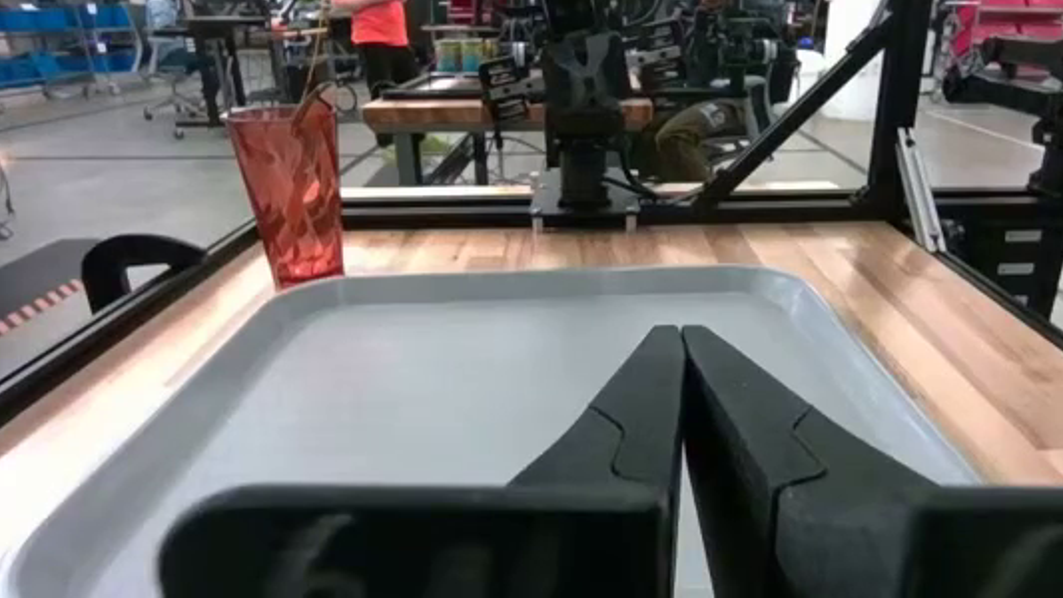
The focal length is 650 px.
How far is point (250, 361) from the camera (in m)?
0.460
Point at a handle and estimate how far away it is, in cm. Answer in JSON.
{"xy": [128, 250], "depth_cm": 58.1}
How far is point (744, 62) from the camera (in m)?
1.644
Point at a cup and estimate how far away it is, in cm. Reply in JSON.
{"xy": [284, 146], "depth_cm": 54.9}
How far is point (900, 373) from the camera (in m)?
0.453
